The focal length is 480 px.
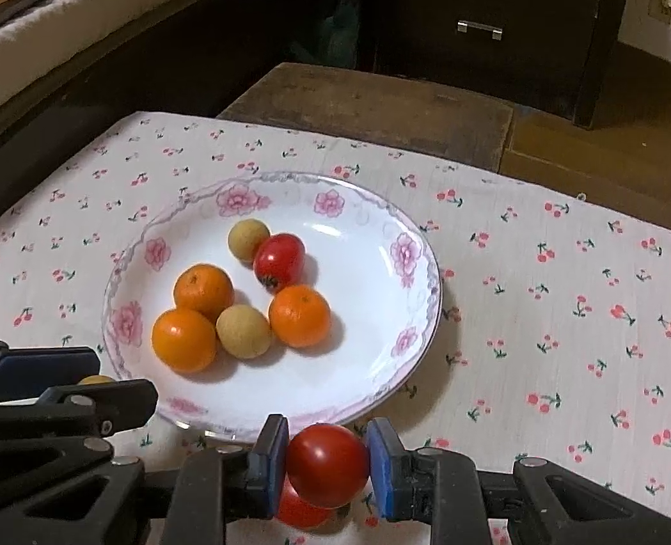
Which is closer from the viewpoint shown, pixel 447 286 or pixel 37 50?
pixel 447 286

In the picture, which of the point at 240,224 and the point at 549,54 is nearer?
the point at 240,224

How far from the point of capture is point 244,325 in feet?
0.786

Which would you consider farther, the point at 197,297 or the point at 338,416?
the point at 197,297

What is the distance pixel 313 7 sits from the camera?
2.656 feet

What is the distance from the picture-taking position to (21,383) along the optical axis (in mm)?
144

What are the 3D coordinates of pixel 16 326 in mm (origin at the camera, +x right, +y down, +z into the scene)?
(-218, 32, 272)

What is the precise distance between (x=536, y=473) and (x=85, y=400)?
12.7 centimetres

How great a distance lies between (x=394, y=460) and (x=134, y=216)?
0.308 meters

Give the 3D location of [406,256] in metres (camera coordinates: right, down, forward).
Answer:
(0.041, -0.009, 0.276)

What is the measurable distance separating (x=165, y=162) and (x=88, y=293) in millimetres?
149

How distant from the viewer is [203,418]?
0.682 feet

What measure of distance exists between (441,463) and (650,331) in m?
0.248

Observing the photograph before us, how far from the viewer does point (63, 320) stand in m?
0.277

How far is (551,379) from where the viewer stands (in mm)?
244

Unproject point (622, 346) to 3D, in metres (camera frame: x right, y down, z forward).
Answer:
(0.178, 0.042, 0.254)

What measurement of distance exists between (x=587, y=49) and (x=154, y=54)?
0.805 m

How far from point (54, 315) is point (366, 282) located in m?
0.208

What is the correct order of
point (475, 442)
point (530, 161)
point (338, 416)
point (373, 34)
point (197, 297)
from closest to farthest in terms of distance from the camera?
point (338, 416), point (475, 442), point (197, 297), point (530, 161), point (373, 34)

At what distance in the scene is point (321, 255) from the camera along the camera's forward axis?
0.301 m

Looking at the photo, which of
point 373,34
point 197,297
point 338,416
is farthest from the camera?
point 373,34

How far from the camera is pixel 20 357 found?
0.143m

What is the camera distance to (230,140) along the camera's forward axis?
0.405m
